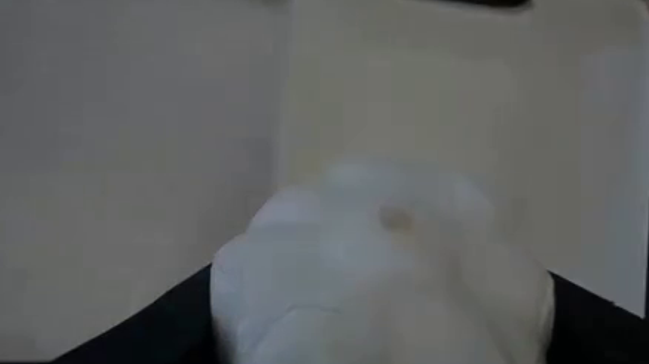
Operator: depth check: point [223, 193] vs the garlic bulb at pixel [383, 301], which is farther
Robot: point [223, 193]
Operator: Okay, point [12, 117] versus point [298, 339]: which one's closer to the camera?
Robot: point [298, 339]
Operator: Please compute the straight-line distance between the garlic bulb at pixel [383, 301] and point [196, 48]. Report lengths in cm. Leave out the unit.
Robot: 20.8
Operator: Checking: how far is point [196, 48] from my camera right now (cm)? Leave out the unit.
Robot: 24.1
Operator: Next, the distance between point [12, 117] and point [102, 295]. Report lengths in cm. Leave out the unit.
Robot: 9.7
